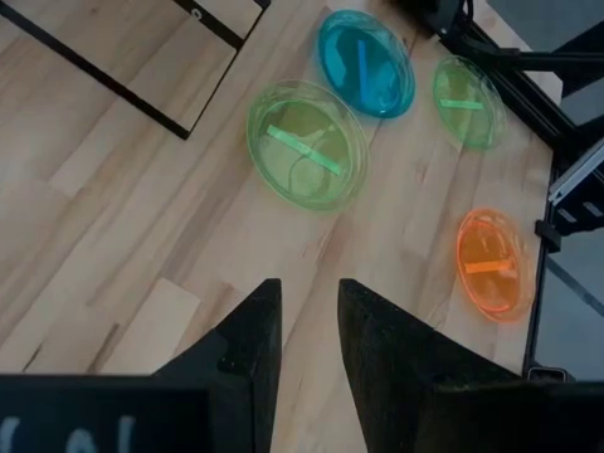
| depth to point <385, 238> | 49.1 cm. |
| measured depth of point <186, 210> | 37.5 cm. |
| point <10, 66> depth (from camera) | 32.8 cm. |
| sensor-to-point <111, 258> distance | 33.2 cm. |
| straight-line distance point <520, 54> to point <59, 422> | 75.4 cm. |
